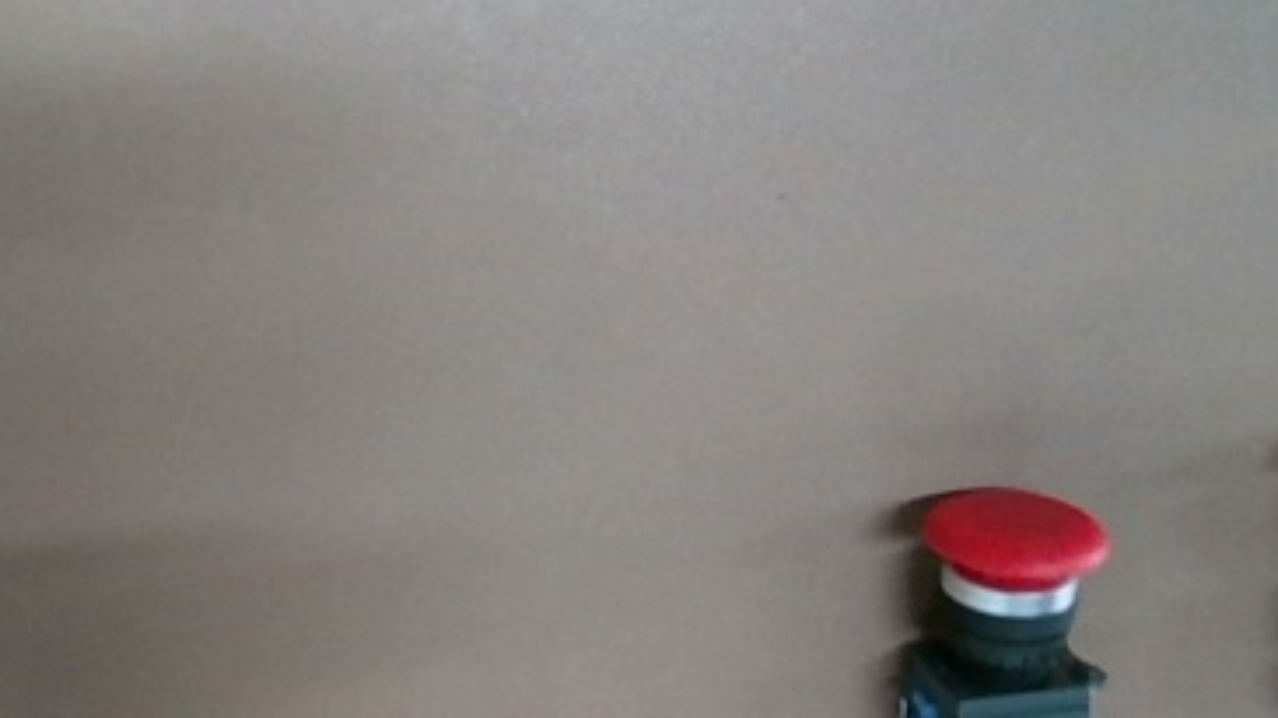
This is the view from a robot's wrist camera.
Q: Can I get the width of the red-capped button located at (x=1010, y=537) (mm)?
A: approximately 37 mm
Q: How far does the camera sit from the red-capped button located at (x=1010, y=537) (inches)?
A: approximately 11.5 in
